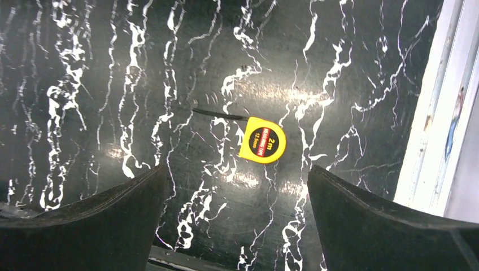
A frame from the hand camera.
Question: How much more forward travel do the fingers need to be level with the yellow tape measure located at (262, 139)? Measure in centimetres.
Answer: 12

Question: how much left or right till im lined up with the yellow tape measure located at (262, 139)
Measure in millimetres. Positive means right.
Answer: 34

